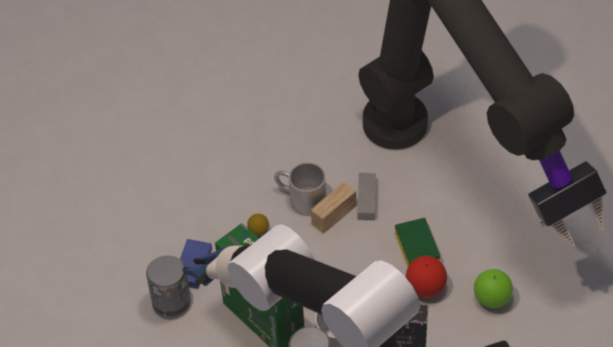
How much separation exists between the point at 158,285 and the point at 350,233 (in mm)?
413

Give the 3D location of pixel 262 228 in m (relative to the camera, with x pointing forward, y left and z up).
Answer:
(2.986, 0.086, -0.106)

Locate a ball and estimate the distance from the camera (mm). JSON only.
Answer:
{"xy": [258, 224], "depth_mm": 2983}

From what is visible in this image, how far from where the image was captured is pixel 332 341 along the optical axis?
277.6 cm

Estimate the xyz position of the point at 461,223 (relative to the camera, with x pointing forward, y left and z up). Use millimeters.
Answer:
(3017, -303, -97)

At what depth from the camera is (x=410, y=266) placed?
2.89 metres

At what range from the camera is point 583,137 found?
313.7 centimetres

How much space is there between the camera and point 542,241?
2.98 meters

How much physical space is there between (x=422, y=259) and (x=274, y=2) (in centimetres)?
79.9

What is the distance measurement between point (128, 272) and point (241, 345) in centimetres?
27.9

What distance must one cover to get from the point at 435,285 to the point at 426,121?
41.4 cm

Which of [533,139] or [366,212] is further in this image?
[366,212]

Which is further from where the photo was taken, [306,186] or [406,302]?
[306,186]

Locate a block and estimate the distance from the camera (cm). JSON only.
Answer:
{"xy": [366, 196], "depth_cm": 303.4}

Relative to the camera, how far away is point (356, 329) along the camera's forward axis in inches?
82.48

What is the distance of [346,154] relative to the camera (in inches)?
123.28

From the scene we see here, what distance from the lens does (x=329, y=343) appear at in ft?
8.96

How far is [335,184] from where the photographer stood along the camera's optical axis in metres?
3.08
